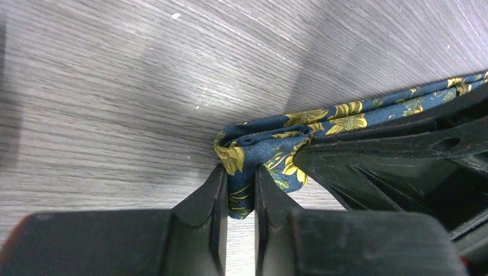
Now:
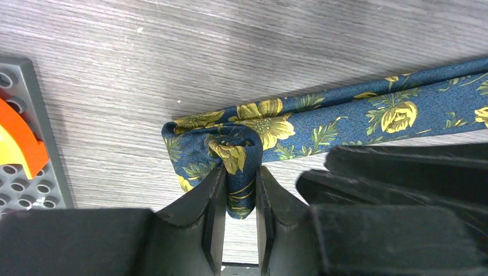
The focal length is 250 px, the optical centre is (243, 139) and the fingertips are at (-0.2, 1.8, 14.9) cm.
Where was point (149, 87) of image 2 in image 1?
[167, 87]
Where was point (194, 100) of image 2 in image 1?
[214, 107]
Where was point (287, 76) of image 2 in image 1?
[298, 89]
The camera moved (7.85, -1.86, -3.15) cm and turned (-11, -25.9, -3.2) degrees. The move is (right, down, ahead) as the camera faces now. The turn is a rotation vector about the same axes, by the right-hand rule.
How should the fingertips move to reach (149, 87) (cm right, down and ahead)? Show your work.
Same point in image 1: (167, 87)
Lens distortion: small
Corrected for the turn = (167, 87) rotated by (11, 25.9, 3.2) degrees = (286, 35)
Disparity in x = 286 - 149 = 137 px
Pixels from centre = 286 - 243 = 43 px
Depth = (focal length * move right - pixels from centre * move ahead) / disparity = (250 * 7.85 - 43 * (-3.15)) / 137 = (1962.5 - (-135.45)) / 137 = 2097.95 / 137 = 15.3 cm
Right of the camera = (x - centre x) * depth / focal length = (149 - 243) * 15.3 / 250 = -5.8 cm
Down from the camera = (y - centre y) * depth / focal length = (87 - 139) * 15.3 / 250 = -3.2 cm
From the fingertips = (right, down, depth) - fingertips = (-5.8, -3.2, 15.3) - (-0.2, 1.8, 14.9) = (-5.6, -5.0, 0.4) cm
Between the fingers? no
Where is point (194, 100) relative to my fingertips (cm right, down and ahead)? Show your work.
Same point in image 1: (214, 107)
Lens distortion: small
Corrected for the turn = (214, 107) rotated by (11, 25.9, 3.2) degrees = (336, 54)
Disparity in x = 336 - 194 = 142 px
Pixels from centre = 336 - 243 = 93 px
Depth = (focal length * move right - pixels from centre * move ahead) / disparity = (250 * 7.85 - 93 * (-3.15)) / 142 = (1962.5 - (-292.95)) / 142 = 2255.45 / 142 = 15.9 cm
Right of the camera = (x - centre x) * depth / focal length = (194 - 243) * 15.9 / 250 = -3.1 cm
Down from the camera = (y - centre y) * depth / focal length = (100 - 139) * 15.9 / 250 = -2.5 cm
From the fingertips = (right, down, depth) - fingertips = (-3.1, -2.5, 15.9) - (-0.2, 1.8, 14.9) = (-2.9, -4.3, 1.0) cm
Between the fingers? no
